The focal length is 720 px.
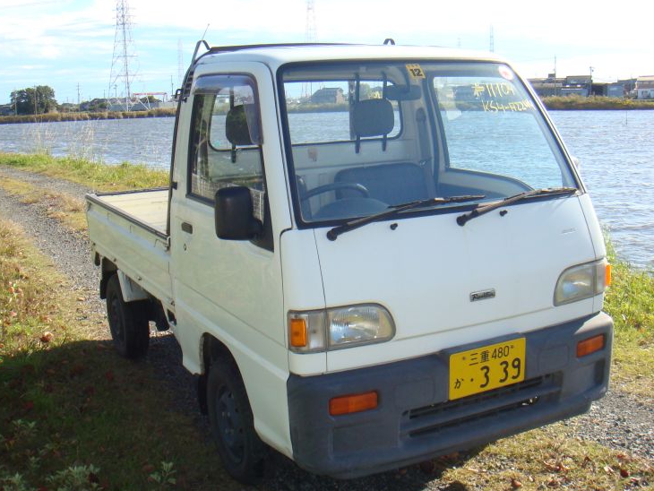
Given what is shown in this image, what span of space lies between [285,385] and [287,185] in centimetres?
85

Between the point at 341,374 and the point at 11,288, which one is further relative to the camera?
the point at 11,288

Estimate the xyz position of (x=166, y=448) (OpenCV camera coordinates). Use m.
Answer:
(-0.94, 1.18, 4.16)

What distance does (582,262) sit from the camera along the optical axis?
348cm

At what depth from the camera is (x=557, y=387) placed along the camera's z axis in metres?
3.43

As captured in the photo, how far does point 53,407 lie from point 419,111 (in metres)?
3.00

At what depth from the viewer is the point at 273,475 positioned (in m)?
3.68

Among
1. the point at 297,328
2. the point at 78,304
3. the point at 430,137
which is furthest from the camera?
the point at 78,304

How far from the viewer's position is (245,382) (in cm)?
340

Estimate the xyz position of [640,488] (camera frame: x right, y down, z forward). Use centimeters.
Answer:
(158, 123, 362)

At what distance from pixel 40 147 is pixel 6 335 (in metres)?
19.2

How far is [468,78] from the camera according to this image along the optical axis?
382 centimetres

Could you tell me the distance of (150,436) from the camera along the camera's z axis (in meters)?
4.30

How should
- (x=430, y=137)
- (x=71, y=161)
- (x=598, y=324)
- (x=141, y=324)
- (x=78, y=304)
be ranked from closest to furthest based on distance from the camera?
(x=598, y=324) < (x=430, y=137) < (x=141, y=324) < (x=78, y=304) < (x=71, y=161)

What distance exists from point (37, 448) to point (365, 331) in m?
2.35

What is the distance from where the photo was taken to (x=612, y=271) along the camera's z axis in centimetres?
835

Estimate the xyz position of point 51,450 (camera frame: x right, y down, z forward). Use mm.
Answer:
(-1582, 1176, 4089)

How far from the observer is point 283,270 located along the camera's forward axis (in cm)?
294

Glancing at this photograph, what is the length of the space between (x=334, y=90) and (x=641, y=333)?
3927mm

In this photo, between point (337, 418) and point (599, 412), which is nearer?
point (337, 418)

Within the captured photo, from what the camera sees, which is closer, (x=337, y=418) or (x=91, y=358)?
(x=337, y=418)

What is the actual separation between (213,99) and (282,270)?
1.34 m

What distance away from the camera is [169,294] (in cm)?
439
